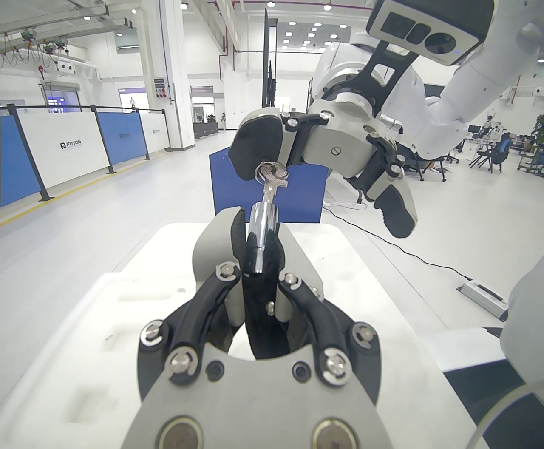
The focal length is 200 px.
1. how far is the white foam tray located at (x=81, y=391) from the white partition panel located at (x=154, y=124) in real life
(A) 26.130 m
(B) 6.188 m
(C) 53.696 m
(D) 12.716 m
B
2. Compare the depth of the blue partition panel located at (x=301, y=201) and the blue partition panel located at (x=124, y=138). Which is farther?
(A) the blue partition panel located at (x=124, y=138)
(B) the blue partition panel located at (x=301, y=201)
A
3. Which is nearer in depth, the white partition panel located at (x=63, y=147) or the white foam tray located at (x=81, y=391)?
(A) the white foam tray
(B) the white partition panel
A
